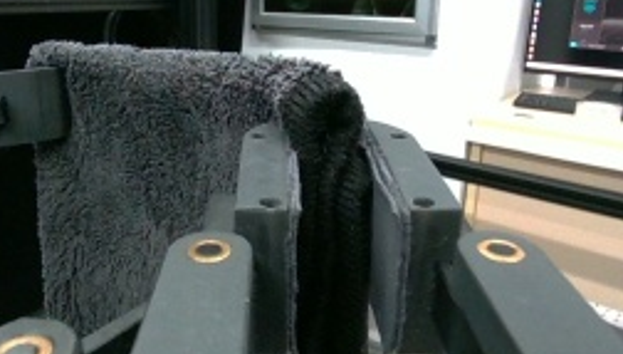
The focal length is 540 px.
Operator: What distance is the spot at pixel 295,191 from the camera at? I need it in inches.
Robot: Depth: 3 inches.
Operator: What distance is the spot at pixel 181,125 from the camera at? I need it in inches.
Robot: Depth: 6 inches.
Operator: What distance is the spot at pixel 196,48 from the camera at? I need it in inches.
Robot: Depth: 59 inches.
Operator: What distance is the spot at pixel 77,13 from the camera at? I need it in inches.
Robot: Depth: 53 inches.
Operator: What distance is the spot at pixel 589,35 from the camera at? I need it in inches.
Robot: Depth: 62 inches.
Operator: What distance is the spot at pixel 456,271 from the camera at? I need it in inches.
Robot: Depth: 3 inches.
